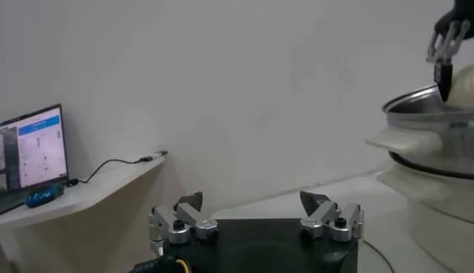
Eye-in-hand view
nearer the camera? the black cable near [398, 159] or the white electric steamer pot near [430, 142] the white electric steamer pot
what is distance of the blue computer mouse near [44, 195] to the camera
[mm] 502 millimeters
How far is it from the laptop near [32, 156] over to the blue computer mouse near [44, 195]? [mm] 341 millimeters
